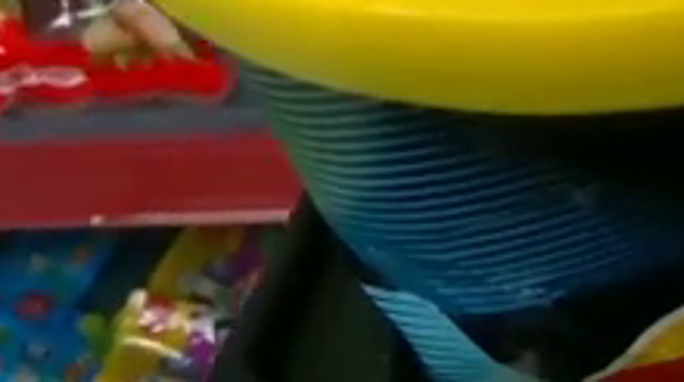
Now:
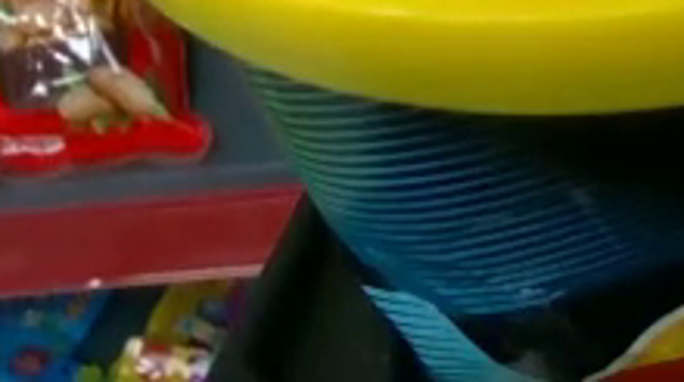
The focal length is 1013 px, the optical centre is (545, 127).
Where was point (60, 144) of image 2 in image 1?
[81, 77]
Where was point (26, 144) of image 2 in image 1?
[46, 75]
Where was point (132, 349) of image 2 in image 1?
[135, 301]
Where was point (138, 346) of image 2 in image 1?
[141, 299]
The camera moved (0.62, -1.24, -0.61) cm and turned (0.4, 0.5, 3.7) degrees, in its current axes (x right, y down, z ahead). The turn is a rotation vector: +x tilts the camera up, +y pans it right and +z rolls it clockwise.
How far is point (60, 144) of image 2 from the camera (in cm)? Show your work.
In image 1: (81, 77)
Lens distortion: small
Without the rotation = (81, 77) rotated by (-0.4, -0.5, -3.7) degrees = (68, 114)
Disparity in y = 114 − 144 = -30 px
Pixels from centre = 114 − 127 = -13 px
Depth = (focal length × move down − pixels from centre × move ahead) ÷ disparity = (1013 × (-1.24) − (-13) × (-0.61)) ÷ (-30) = (-1256.12 − 7.93) ÷ (-30) = -1264.05 ÷ (-30) = 42.1 cm
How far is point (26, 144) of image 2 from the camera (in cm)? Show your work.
In image 1: (46, 75)
Lens distortion: small
Without the rotation = (46, 75) rotated by (-0.4, -0.5, -3.7) degrees = (33, 115)
Disparity in y = 115 − 144 = -29 px
Pixels from centre = 115 − 127 = -12 px
Depth = (focal length × move down − pixels from centre × move ahead) ÷ disparity = (1013 × (-1.24) − (-12) × (-0.61)) ÷ (-29) = (-1256.12 − 7.32) ÷ (-29) = -1263.44 ÷ (-29) = 43.6 cm
